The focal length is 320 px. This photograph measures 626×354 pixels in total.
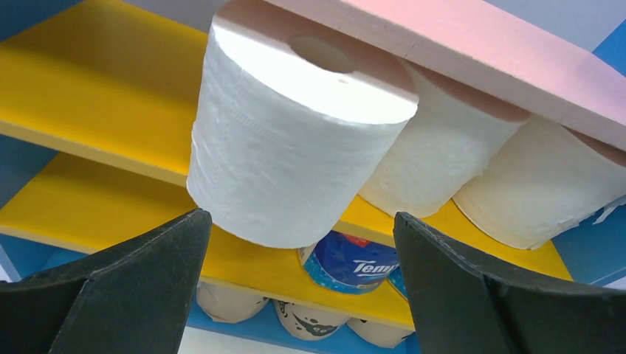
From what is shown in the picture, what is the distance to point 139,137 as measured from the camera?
21.3 cm

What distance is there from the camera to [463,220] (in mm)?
276

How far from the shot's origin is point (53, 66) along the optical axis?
22.8 centimetres

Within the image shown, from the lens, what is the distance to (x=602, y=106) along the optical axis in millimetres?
167

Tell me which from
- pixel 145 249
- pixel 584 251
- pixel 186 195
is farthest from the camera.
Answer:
pixel 186 195

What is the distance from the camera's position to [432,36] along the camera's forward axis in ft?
0.460

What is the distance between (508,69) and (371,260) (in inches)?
7.39

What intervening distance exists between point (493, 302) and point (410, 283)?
58 mm

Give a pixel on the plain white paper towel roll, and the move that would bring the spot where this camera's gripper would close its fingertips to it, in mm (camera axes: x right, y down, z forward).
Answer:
(295, 154), offset (-2, -28, -9)

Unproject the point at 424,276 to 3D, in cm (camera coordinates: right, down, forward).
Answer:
(3.8, 3.2, 10.7)

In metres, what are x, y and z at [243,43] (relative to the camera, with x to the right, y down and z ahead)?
(-0.029, -0.059, 0.137)

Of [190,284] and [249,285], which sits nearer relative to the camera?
[190,284]

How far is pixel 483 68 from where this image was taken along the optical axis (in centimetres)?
14.4

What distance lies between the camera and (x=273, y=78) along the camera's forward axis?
12.7 centimetres

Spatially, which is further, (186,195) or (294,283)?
(186,195)

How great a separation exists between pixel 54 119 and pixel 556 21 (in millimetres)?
466

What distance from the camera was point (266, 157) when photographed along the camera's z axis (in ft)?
0.475

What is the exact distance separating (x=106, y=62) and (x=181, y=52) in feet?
0.217
